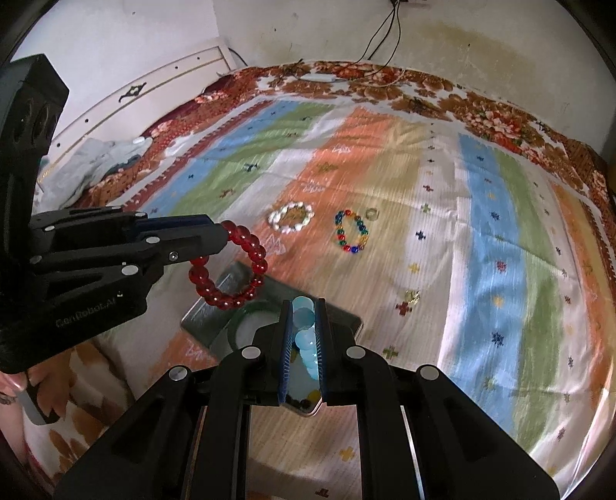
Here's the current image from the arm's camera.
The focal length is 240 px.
From the lens, the spot at (478, 384) is about 0.179 meters away.
The spot at (351, 110) lies at roughly 0.576 meters from the camera.
From the look of it, the spot at (311, 244) is 0.316 meters from the camera.
When the spot at (491, 184) and the spot at (292, 74) are compared by distance to the camera, the closer is the spot at (491, 184).
